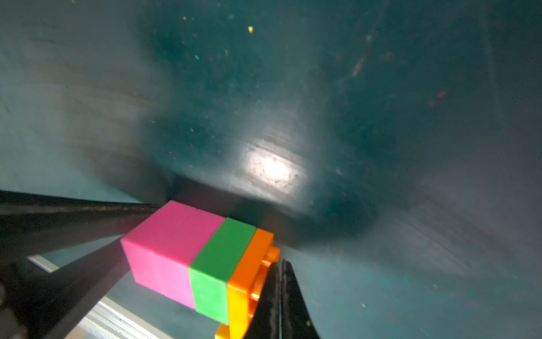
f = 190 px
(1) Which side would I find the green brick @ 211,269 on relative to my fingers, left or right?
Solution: Left
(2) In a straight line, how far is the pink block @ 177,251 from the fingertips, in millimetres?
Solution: 48 millimetres
